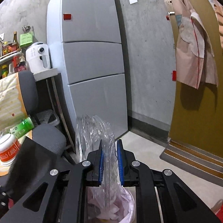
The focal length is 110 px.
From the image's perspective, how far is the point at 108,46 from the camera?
0.687 metres

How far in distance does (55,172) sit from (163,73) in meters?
0.852

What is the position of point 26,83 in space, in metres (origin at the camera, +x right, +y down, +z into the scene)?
(-0.490, -0.169, 0.453)

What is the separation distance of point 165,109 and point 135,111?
1.068 feet

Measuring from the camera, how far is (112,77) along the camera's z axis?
79.1 cm

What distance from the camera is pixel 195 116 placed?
56.7cm

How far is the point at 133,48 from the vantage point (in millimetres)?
802

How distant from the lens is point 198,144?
0.590 metres

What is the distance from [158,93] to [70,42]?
749 millimetres

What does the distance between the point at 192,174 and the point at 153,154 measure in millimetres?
385

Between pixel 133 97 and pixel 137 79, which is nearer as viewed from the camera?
pixel 137 79

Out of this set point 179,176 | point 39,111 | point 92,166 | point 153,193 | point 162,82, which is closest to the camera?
point 153,193

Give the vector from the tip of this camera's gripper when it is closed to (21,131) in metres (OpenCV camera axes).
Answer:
(-0.469, 0.056, 0.272)

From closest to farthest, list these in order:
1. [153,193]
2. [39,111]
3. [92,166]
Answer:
[153,193], [92,166], [39,111]

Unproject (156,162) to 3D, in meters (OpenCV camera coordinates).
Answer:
(0.354, 0.392, 0.707)

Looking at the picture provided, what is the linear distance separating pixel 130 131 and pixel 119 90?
1.575 feet

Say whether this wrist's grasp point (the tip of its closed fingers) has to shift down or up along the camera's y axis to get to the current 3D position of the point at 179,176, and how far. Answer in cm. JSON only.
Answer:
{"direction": "down", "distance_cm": 41.3}

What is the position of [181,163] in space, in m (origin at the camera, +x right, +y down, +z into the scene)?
(0.549, 0.402, 0.619)

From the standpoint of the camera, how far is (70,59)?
53.6 cm

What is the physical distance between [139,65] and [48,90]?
904 millimetres

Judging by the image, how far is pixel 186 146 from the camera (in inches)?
28.23

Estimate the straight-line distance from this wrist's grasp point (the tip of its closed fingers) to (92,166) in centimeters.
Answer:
5.7

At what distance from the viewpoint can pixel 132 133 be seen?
1.086 metres

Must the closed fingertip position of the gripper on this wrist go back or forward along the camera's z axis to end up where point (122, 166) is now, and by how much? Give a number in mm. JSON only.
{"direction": "back", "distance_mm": 56}

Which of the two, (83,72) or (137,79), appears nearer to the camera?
(83,72)

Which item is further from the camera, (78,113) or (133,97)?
(133,97)

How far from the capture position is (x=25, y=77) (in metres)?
0.450
